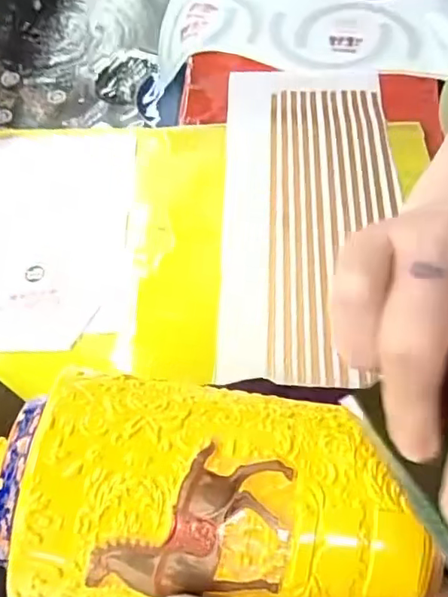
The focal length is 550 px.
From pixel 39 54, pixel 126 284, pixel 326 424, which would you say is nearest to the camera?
pixel 326 424

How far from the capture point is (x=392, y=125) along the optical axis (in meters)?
0.43

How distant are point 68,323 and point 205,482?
207 mm

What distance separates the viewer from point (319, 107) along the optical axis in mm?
450

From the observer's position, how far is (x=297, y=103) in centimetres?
44.8

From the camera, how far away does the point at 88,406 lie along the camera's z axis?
200 mm

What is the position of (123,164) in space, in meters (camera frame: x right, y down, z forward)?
(-0.076, -0.102, 0.420)

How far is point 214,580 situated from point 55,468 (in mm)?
65

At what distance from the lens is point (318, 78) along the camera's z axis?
0.46 metres

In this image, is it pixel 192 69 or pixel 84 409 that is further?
pixel 192 69

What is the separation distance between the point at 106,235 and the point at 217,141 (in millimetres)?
118

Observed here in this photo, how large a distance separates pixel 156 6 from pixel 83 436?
0.62m

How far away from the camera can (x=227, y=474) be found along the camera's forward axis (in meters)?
0.19

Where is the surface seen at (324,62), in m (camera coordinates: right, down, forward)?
(0.088, -0.207, 0.471)

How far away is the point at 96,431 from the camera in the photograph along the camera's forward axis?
193 millimetres

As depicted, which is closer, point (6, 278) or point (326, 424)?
point (326, 424)

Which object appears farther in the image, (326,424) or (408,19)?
(408,19)

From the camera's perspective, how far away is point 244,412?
21.5 centimetres

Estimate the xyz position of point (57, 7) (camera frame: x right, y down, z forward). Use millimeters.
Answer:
(-195, -343, 648)

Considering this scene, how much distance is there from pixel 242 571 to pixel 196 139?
328mm

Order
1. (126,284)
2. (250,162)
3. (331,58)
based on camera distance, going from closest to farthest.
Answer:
(126,284) → (250,162) → (331,58)

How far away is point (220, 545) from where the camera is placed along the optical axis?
0.614ft

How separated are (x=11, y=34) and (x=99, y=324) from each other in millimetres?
439
